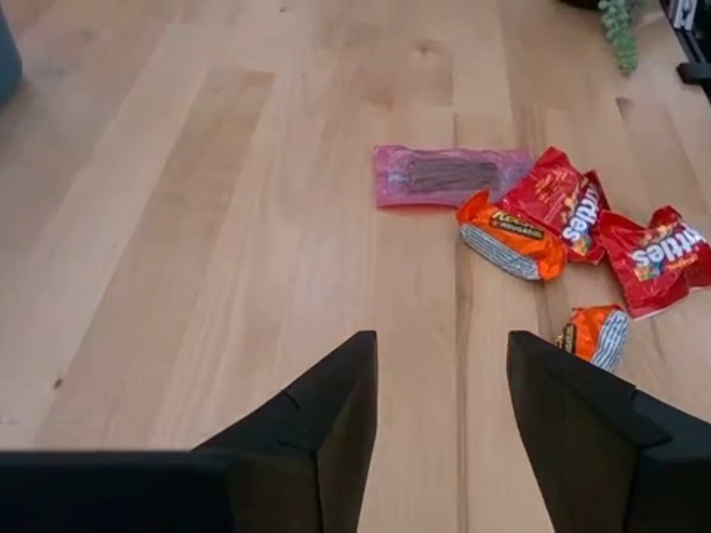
(1) Suppose a calibration error shifted a marker from the pinkish-mauve packet at (422,176) to the red candy packet at (665,264). In which direction is the shift, left or right?
Solution: right
(2) As the camera sees it, on which side, right or left, is the red candy packet at (665,264) free to be touched without a sideways swipe also catching the pinkish-mauve packet at (422,176)?
Solution: right
